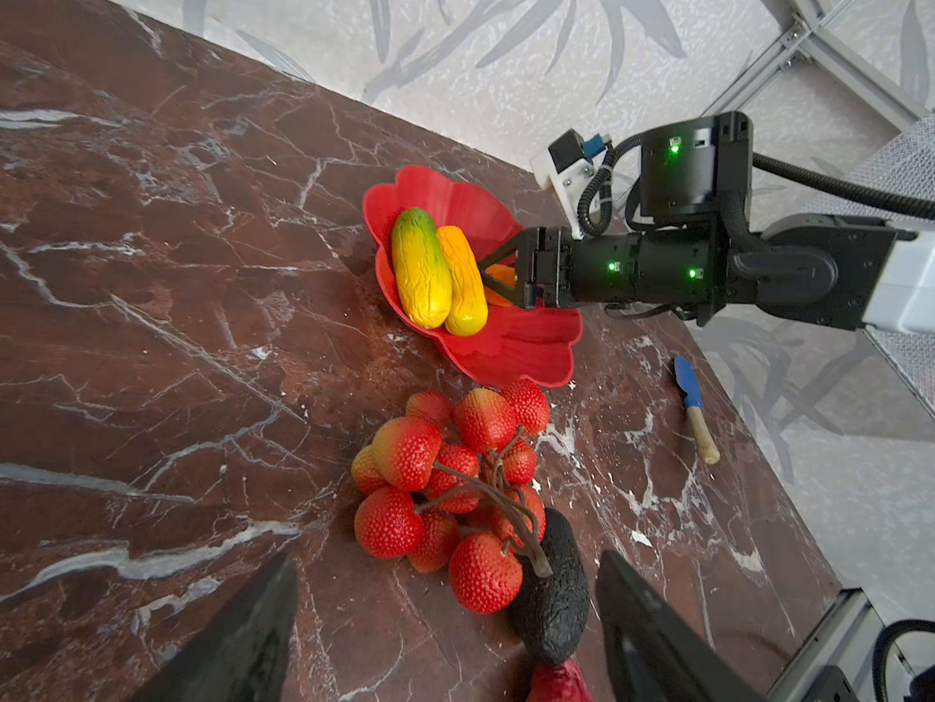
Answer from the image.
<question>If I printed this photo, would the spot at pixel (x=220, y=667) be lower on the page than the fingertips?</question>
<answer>Yes.</answer>
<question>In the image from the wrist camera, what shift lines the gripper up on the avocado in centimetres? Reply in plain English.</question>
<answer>Pointing the fingers straight at the avocado calls for a shift of 6.9 cm to the right and 16.0 cm down.</answer>
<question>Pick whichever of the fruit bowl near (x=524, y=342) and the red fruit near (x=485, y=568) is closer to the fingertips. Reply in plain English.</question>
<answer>In the comparison of the fruit bowl and the red fruit near (x=485, y=568), the gripper's nearest is the red fruit.</answer>
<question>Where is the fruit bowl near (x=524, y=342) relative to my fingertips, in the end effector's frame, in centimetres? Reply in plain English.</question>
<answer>Using the gripper's own axes, the move from the fingertips to the fruit bowl near (x=524, y=342) is 8.9 cm to the right, 9.7 cm down and 32.1 cm forward.</answer>
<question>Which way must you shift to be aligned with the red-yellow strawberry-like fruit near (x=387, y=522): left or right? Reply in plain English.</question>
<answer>The lateral correction needed for the red-yellow strawberry-like fruit near (x=387, y=522) is to the left.</answer>
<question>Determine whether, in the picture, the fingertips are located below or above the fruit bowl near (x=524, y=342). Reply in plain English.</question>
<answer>The fingertips appear below the fruit bowl near (x=524, y=342) in the picture.</answer>
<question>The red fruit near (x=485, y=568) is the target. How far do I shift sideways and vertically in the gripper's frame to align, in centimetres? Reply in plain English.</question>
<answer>To center the red fruit near (x=485, y=568) on the tool axis, the gripper moves 2.2 cm to the right and 10.1 cm down.</answer>
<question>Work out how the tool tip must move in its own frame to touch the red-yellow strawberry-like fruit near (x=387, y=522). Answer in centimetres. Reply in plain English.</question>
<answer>Measured from the fingertips in the gripper frame, the red-yellow strawberry-like fruit near (x=387, y=522) lies 3.1 cm to the left, 9.1 cm down and 9.4 cm forward.</answer>
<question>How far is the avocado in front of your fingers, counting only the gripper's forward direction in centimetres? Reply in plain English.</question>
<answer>To be level with the avocado, the gripper must still advance 9.4 cm.</answer>
